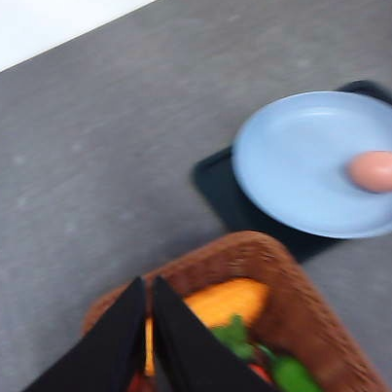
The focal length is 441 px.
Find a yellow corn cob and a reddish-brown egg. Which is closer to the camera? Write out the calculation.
Yellow corn cob: at (225, 300), depth ≈ 39.5 cm
Reddish-brown egg: at (381, 171), depth ≈ 46.5 cm
Comparison: 39.5 < 46.5
Answer: yellow corn cob
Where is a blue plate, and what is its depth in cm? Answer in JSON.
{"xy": [298, 158], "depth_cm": 53.5}
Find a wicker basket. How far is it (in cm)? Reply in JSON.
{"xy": [288, 284], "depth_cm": 39.5}
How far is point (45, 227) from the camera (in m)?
0.546
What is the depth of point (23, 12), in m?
0.691
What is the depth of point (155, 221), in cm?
52.2
